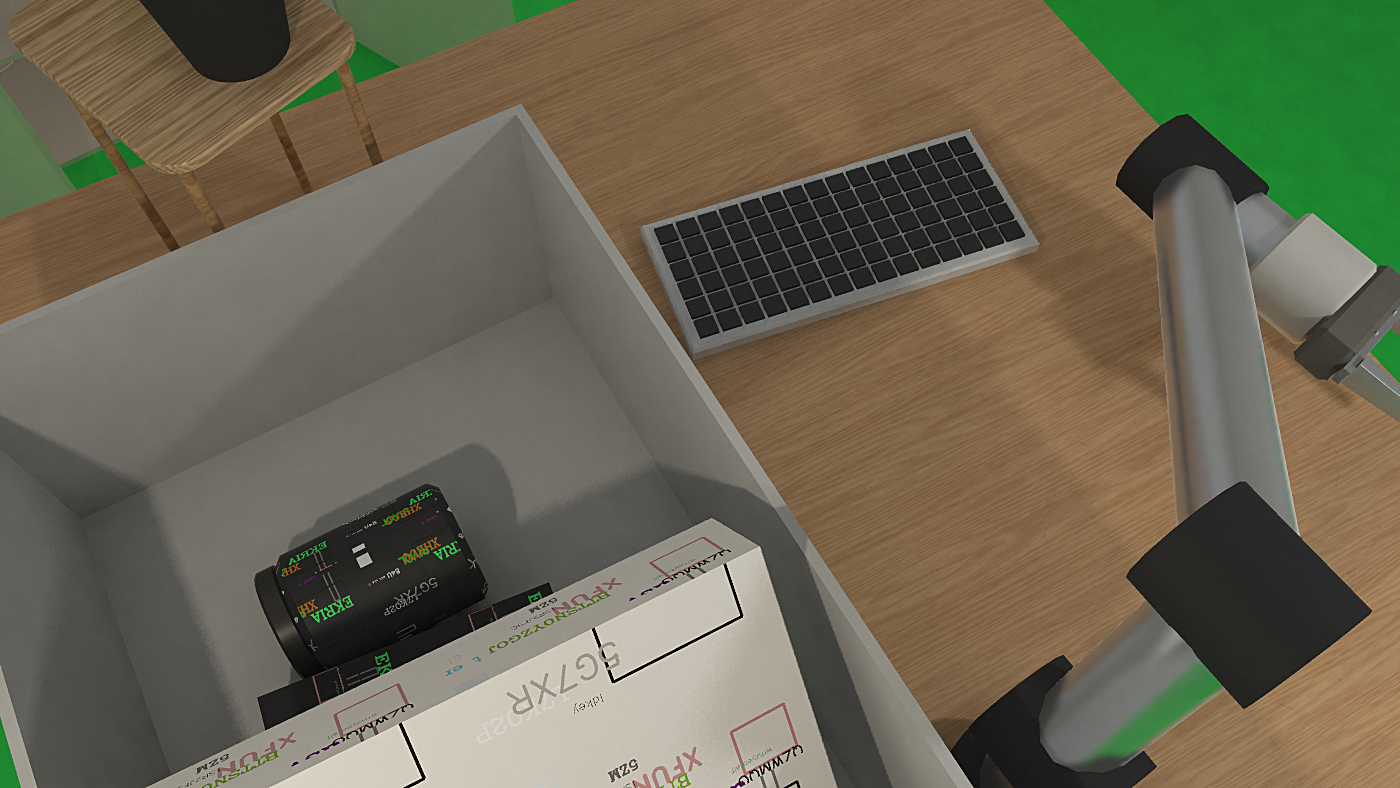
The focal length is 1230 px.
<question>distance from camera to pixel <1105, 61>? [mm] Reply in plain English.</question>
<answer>Pixel <1105, 61> appears at a camera distance of 2113 millimetres.</answer>
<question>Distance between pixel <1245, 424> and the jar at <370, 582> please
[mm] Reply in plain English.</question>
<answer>As the crow flies, pixel <1245, 424> to the jar at <370, 582> is 523 millimetres.</answer>
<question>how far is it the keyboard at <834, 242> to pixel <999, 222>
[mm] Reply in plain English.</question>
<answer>The actual distance between the keyboard at <834, 242> and pixel <999, 222> is close to 138 millimetres.</answer>
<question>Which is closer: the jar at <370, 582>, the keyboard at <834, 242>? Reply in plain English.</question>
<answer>Comparing how far the jar at <370, 582> and the keyboard at <834, 242> are from the camera, the nearer is the jar.</answer>
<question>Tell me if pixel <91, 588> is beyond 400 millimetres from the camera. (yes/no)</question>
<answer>Yes</answer>
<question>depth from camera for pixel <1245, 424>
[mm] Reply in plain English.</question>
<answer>The distance from the camera to pixel <1245, 424> comes out to 612 millimetres.</answer>
